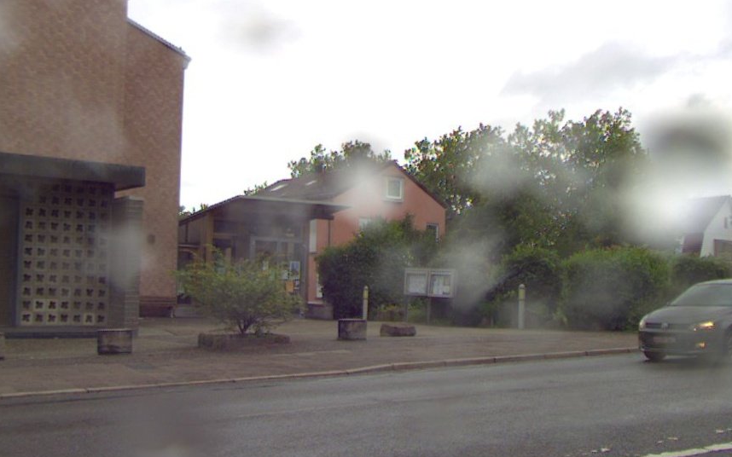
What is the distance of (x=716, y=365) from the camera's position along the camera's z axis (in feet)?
42.6

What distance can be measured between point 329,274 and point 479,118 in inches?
2082

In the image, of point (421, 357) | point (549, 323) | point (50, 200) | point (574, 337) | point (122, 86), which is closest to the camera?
point (421, 357)

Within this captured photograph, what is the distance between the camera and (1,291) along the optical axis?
62.4 ft

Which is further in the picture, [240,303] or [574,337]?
[574,337]

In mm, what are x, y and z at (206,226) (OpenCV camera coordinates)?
(-5565, -55, 28960)

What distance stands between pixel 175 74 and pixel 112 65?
409 centimetres

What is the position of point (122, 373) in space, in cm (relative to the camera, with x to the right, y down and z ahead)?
(-349, 199, 1171)

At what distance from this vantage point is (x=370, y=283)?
29.6 meters

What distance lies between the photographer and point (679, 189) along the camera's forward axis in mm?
48956

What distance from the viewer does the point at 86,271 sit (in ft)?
66.3

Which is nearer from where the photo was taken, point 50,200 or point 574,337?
point 574,337

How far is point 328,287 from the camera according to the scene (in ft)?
101

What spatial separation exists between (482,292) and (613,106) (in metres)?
48.6

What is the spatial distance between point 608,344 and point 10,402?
1197cm

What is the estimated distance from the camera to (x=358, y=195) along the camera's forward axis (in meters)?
52.6

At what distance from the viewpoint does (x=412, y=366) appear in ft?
44.2

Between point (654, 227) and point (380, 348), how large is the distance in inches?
1414

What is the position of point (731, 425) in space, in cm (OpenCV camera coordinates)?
(325, 170, 772)

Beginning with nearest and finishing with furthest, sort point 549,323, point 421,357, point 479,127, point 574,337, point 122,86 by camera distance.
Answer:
point 421,357
point 574,337
point 549,323
point 122,86
point 479,127

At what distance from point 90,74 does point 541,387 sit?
18182 millimetres

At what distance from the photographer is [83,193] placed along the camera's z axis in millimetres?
20192

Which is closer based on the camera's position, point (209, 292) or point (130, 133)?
point (209, 292)
